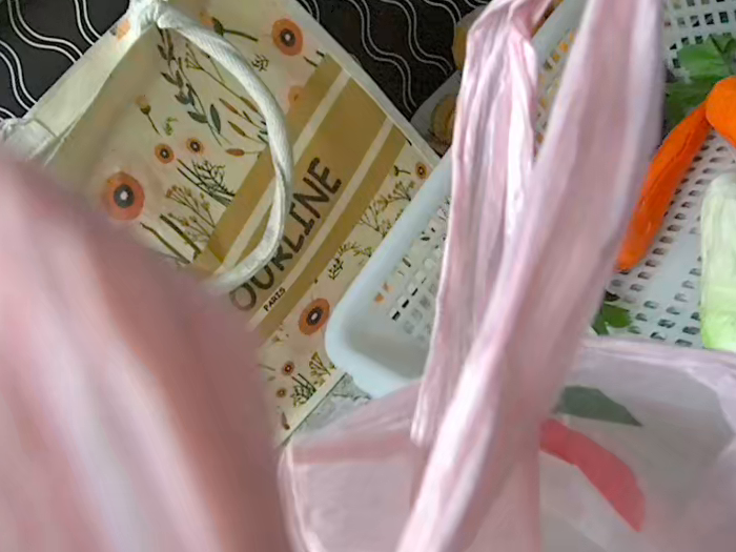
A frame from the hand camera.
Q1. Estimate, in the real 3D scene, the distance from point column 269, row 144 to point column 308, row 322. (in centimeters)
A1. 13.6 centimeters.

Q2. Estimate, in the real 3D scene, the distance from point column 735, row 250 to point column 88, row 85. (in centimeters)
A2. 50.6 centimeters.

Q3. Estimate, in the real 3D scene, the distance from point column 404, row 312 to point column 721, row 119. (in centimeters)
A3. 23.4 centimeters.

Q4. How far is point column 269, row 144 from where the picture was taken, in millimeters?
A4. 524 millimeters.

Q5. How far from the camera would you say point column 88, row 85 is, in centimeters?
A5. 59.6 centimeters.

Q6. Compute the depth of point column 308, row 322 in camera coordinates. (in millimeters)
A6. 566 millimeters.

